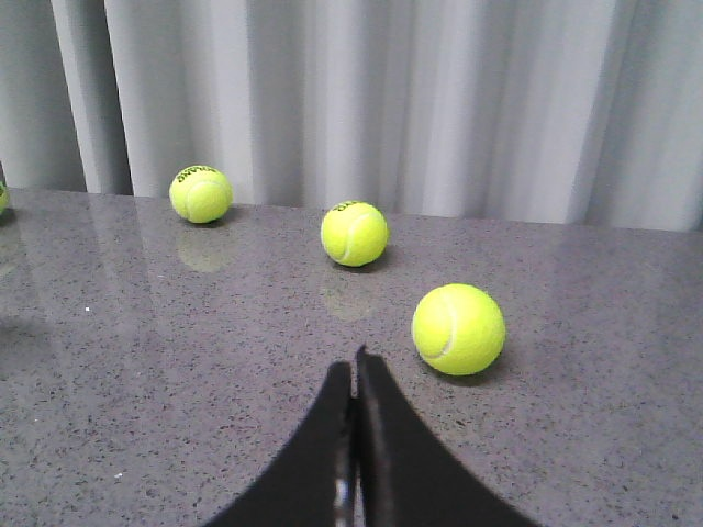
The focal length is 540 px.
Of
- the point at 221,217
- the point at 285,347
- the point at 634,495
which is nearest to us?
the point at 634,495

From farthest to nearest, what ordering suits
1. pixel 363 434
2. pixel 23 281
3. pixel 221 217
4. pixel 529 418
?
pixel 221 217 → pixel 23 281 → pixel 529 418 → pixel 363 434

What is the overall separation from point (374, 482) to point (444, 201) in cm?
63.4

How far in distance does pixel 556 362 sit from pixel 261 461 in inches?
9.37

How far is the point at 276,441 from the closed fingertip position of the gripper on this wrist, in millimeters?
245

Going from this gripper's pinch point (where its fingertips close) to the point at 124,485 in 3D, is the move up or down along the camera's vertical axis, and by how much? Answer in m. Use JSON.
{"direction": "down", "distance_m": 0.101}

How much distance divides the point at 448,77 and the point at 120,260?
414 millimetres

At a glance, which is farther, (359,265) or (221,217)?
(221,217)

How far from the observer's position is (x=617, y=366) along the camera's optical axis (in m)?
0.421

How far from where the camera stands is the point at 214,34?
62.5cm

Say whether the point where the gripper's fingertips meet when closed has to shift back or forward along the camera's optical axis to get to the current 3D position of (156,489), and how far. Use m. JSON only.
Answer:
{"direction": "forward", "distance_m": 0.189}

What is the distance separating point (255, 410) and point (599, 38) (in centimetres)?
52.1

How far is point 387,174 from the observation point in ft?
2.318

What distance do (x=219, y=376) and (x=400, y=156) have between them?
40.3cm

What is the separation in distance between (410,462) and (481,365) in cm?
32.4

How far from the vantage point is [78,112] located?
0.675m

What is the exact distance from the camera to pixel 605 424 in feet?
1.192

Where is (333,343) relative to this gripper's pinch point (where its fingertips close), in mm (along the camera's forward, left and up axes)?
(320, 15, -43)

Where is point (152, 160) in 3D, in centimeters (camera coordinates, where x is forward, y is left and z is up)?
(69.9, 25.2, 11.6)

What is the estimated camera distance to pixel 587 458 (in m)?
0.336

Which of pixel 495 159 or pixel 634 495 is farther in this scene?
pixel 495 159

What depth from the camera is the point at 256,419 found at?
356 mm

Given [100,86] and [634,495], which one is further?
[100,86]

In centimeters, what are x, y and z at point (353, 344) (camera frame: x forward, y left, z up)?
(43.6, -0.4, -7.5)

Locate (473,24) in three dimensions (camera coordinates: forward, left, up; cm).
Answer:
(59.7, -13.8, 24.8)

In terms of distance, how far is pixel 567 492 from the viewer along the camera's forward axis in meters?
0.313

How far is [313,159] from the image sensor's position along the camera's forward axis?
704 mm
